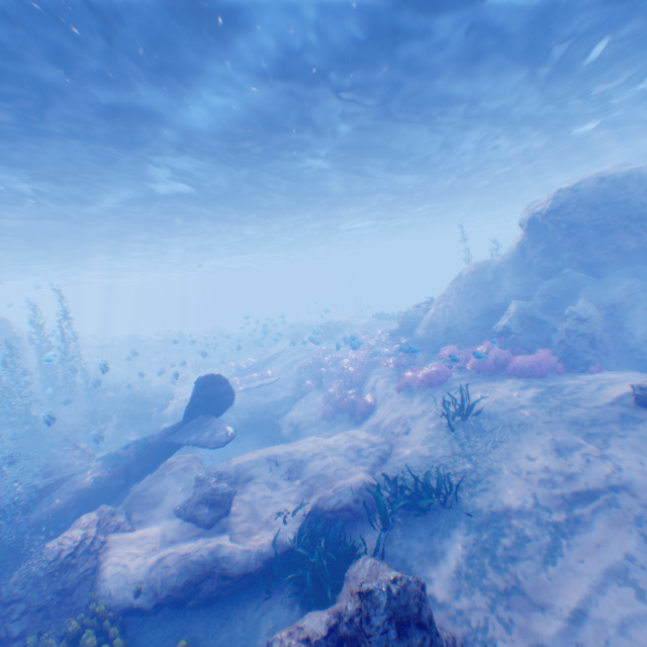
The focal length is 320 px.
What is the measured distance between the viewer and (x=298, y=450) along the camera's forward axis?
425 inches

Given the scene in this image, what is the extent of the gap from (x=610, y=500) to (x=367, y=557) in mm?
4569

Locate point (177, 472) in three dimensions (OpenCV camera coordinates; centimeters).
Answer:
(-481, 491, 1065)

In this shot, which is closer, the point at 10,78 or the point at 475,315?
the point at 10,78

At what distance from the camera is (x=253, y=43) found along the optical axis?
862 centimetres

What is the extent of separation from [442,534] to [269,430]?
1380 centimetres

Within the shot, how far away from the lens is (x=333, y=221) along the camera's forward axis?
110 ft

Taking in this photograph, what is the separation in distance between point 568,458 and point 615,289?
971 cm

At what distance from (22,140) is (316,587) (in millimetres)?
16423

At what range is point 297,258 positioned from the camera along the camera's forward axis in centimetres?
6394

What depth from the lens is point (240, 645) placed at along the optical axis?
5.78 metres

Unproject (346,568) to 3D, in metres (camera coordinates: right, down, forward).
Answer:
(0.45, 4.80, 6.33)

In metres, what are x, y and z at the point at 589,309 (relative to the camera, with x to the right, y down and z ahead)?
(9.90, -0.51, 12.02)

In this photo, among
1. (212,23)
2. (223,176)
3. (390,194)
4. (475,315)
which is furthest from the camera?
(390,194)

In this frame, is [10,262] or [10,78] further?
[10,262]

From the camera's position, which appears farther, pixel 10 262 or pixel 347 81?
pixel 10 262

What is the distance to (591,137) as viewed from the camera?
19.9 m

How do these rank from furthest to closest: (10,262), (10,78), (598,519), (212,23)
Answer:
1. (10,262)
2. (10,78)
3. (212,23)
4. (598,519)

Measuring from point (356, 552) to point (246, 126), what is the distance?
14.4m

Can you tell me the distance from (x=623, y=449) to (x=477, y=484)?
2939 millimetres

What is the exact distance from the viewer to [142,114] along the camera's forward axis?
10.9 meters

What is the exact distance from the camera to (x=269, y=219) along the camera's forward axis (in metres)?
28.6

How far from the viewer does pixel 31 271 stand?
35938 millimetres
